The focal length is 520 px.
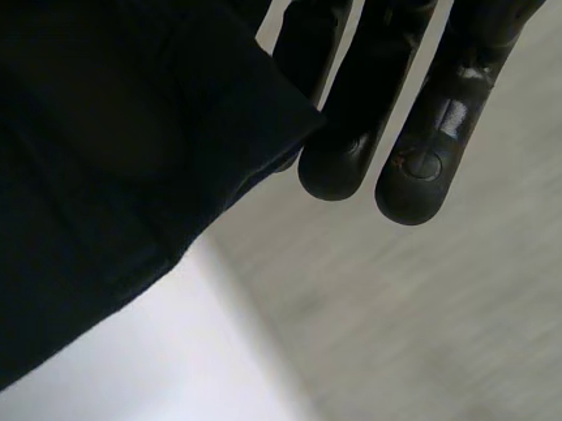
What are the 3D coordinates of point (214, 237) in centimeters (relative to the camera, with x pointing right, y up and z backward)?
(-8.0, -3.3, -61.2)

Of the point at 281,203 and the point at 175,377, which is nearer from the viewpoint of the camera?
the point at 175,377

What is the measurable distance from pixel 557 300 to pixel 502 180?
126 millimetres

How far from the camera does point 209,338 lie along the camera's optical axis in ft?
1.571

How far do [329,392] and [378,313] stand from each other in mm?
106

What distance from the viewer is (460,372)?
53.2 centimetres

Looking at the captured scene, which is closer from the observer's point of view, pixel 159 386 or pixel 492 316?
pixel 159 386

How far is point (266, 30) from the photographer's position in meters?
0.594

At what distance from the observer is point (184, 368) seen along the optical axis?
16.56 inches

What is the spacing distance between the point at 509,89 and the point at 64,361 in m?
0.467

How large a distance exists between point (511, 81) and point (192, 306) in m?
0.383

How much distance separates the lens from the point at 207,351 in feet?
1.520

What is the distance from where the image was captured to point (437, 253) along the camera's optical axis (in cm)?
53.9

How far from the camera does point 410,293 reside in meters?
0.547

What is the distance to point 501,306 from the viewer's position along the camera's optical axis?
52.0 cm

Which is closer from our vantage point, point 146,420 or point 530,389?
point 146,420

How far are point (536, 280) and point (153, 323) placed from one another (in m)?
0.366

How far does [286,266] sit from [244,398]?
0.544ft

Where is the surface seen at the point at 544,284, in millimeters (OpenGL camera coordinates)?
(254, -72, -509)

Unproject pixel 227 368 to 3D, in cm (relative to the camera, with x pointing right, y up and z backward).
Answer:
(-5.0, -14.6, -47.4)

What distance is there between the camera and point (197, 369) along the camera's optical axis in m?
0.433
